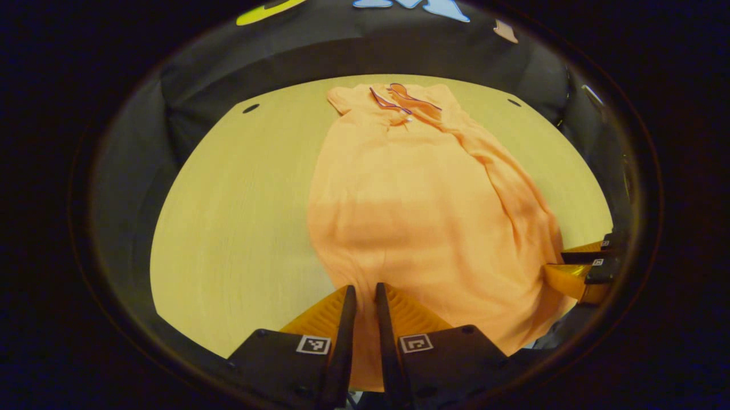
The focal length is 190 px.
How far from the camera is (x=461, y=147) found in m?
0.217

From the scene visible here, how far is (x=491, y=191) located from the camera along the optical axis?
179mm

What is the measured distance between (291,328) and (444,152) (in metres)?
0.258

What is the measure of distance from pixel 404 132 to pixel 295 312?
28.4 cm

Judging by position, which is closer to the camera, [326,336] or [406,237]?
[326,336]

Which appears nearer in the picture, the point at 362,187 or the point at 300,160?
the point at 362,187

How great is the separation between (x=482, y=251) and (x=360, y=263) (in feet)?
0.391

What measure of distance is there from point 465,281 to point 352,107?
32.3 centimetres

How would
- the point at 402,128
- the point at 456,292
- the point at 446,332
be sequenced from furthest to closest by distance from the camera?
1. the point at 402,128
2. the point at 456,292
3. the point at 446,332

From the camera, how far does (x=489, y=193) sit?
17.7 cm

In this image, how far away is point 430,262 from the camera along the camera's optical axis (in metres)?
0.148

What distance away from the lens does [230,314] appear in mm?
126

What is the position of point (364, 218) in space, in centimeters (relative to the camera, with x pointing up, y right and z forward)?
(-1.0, 0.1, 17.5)

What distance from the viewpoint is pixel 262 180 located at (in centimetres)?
21.8

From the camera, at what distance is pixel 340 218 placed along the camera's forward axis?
0.176 meters

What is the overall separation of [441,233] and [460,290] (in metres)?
0.064

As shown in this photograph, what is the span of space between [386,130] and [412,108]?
80mm

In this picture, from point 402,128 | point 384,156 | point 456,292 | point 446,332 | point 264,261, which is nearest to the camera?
point 446,332

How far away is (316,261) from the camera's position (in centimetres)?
15.8

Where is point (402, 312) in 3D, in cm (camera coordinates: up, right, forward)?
(-7.4, 2.4, 9.6)

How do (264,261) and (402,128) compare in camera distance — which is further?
(402,128)

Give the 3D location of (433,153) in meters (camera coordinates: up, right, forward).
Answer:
(0.081, 0.089, 0.212)

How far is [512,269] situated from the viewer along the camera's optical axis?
13.1 cm
